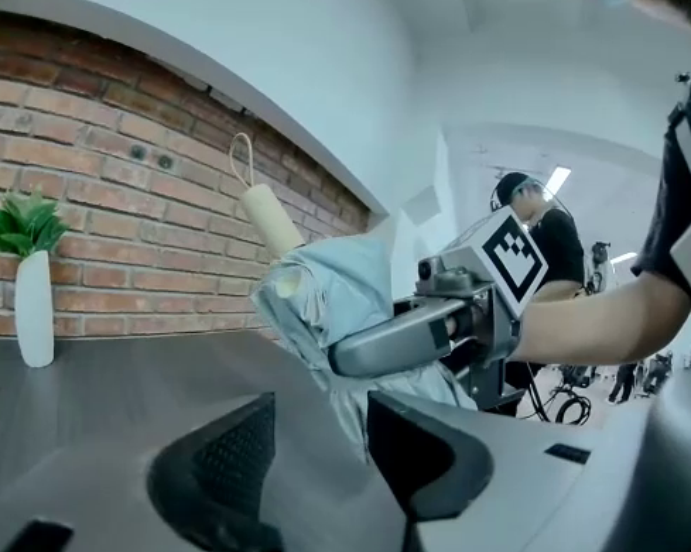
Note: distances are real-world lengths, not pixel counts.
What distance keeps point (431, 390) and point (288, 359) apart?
50.7cm

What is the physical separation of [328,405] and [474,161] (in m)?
3.516

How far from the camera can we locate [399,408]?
0.082m

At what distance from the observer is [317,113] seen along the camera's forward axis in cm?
61.4

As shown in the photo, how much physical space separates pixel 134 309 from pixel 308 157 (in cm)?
79.0

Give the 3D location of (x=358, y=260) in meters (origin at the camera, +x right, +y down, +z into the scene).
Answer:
(0.008, -0.010, 0.136)

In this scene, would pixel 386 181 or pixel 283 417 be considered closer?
pixel 283 417

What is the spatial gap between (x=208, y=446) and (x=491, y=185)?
13.450 feet

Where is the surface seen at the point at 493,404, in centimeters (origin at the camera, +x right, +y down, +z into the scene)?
(12.9, 10.6, 14.5)

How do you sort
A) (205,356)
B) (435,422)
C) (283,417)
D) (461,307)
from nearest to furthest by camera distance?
(435,422), (461,307), (283,417), (205,356)

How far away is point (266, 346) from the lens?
0.608m

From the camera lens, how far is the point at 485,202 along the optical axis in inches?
136.73

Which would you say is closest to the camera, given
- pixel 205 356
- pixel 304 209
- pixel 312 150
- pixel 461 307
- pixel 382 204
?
pixel 461 307

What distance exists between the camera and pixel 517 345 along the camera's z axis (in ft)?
0.429

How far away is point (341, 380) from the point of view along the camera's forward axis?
0.442 feet

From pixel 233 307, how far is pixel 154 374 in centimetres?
35.8

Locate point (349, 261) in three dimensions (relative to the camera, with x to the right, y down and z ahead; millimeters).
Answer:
(3, -9, 134)

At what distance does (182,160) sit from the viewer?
1.395 feet

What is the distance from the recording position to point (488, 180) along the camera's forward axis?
2.912 metres

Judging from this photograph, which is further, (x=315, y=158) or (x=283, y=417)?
(x=315, y=158)

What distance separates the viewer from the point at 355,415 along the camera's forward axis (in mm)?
130

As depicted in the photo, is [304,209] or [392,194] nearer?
[304,209]

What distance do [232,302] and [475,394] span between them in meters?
0.679
